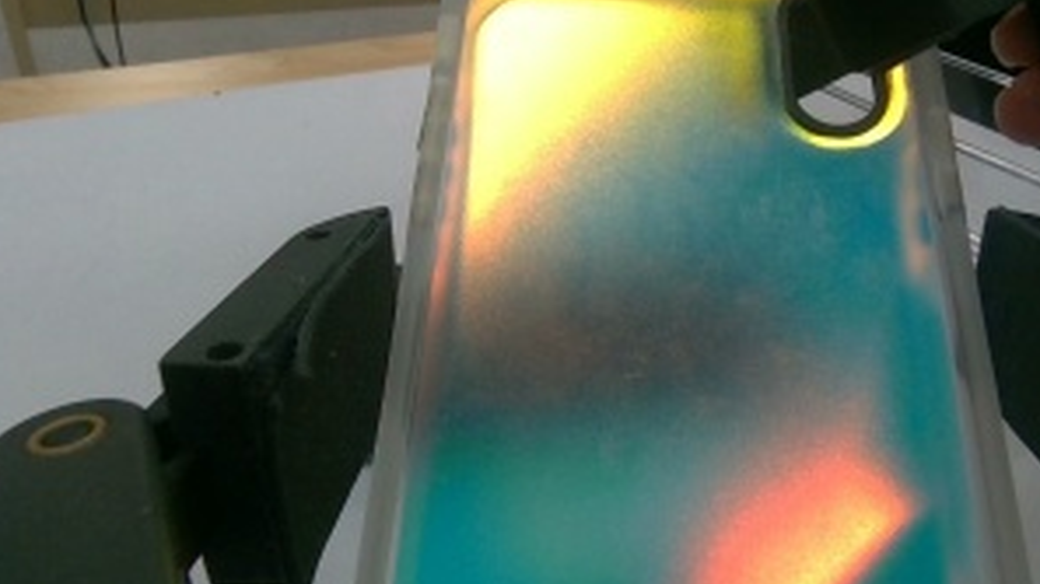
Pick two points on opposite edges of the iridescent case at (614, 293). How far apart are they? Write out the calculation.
Actual size ≈ 6.5 cm
Opposite edges: (404, 293), (971, 293)
Size in pixels = 971 - 404 = 567 px
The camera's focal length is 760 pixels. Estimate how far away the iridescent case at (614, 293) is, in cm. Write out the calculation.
Depth = focal length × actual size / size in pixels = 760 × 6.5 / 567 = 8.7 cm
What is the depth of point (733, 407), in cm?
8.3
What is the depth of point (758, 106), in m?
0.096
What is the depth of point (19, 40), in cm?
148.2
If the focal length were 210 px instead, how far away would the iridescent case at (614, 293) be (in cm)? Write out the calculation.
Depth = focal length × actual size / size in pixels = 210 × 6.5 / 567 = 2.4 cm
